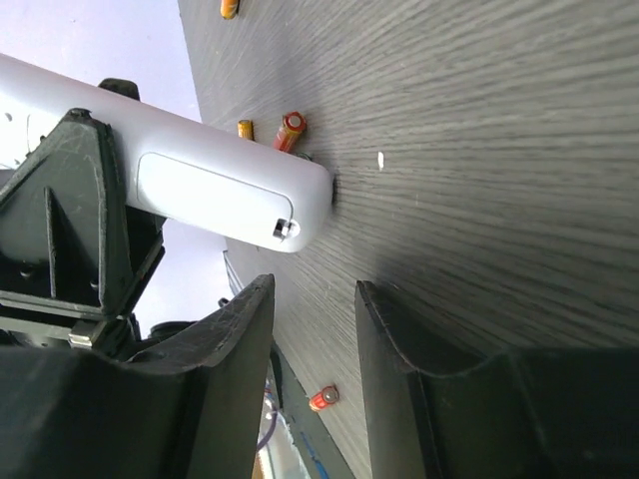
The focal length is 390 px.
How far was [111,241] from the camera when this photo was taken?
0.152 meters

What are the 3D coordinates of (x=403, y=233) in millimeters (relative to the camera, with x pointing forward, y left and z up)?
(120, -25, 2)

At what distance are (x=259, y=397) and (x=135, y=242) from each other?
118mm

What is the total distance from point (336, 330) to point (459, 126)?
0.459 ft

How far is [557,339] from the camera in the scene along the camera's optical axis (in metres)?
0.075

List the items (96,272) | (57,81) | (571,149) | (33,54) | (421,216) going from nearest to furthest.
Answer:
(571,149), (421,216), (57,81), (96,272), (33,54)

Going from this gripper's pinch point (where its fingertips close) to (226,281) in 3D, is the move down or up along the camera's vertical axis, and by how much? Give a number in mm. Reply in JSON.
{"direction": "down", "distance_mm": 68}

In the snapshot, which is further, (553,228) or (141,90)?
(141,90)

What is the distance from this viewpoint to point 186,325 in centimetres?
45.4

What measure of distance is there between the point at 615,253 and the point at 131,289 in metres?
0.181

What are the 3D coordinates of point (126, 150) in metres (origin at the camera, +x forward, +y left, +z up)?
(0.142, 0.071, 0.033)

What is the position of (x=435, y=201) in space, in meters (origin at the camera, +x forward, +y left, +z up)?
(0.102, -0.030, 0.010)

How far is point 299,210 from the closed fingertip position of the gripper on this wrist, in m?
0.030

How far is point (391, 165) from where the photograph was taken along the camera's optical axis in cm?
11.8

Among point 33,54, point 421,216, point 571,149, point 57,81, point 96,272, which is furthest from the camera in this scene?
point 33,54

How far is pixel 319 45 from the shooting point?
147mm

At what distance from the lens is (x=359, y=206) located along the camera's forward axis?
145 millimetres

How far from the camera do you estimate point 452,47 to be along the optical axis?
84mm

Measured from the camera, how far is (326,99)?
0.498 feet

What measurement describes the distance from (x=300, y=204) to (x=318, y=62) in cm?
5.6

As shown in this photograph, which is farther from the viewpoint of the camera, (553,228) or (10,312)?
(10,312)

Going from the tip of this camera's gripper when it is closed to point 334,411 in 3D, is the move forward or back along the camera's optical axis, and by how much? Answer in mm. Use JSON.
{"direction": "forward", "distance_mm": 92}

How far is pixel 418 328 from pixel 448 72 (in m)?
0.060

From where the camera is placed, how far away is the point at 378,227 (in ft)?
0.443

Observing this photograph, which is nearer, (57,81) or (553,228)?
(553,228)

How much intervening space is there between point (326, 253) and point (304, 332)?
0.102 m

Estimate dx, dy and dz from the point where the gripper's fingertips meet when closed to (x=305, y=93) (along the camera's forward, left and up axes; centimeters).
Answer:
(2.3, 0.4, 8.2)
